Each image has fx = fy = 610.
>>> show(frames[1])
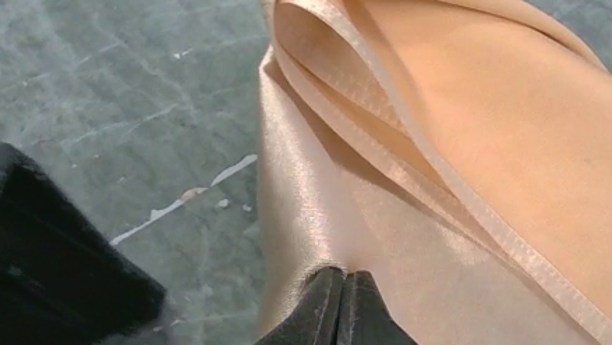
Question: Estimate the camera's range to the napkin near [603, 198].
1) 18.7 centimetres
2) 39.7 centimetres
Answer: 1

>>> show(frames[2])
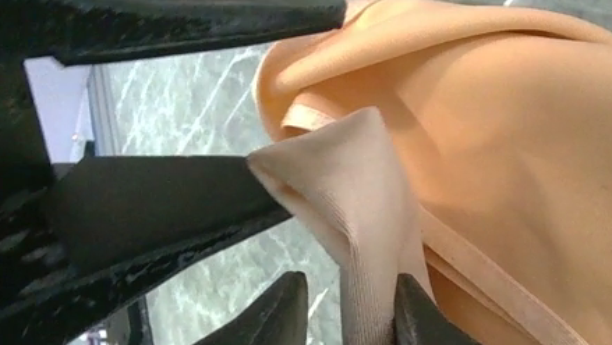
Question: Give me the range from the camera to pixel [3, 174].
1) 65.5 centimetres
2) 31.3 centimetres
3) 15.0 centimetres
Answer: 3

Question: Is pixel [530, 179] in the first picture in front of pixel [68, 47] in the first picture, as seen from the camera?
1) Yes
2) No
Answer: 1

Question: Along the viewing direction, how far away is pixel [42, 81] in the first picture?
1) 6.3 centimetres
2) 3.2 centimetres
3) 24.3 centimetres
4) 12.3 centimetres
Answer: 3

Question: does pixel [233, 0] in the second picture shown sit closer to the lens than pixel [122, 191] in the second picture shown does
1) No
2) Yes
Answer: 2

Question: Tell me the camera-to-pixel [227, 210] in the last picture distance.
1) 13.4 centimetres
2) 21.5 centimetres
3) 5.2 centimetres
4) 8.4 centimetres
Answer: 1

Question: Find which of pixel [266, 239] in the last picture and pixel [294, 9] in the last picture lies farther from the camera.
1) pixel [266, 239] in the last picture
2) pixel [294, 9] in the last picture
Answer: 1

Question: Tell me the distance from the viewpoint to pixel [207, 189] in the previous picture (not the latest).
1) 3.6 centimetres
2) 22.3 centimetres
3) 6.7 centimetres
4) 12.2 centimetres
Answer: 2

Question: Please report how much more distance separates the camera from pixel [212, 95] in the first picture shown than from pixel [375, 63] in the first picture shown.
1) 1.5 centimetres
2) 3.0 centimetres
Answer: 2

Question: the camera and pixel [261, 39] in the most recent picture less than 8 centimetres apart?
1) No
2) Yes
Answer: 1

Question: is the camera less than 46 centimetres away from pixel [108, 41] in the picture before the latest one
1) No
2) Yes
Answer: 2

